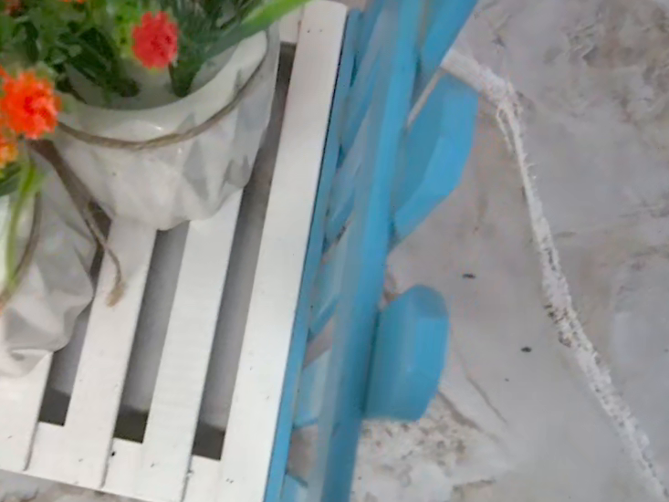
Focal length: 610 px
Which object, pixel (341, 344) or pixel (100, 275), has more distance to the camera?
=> Pixel (100, 275)
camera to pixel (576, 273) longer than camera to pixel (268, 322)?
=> Yes
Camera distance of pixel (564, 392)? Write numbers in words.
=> Twenty-eight centimetres
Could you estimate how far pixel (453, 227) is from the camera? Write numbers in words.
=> Twenty-nine centimetres
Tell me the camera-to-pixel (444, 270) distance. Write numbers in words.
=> Twenty-nine centimetres
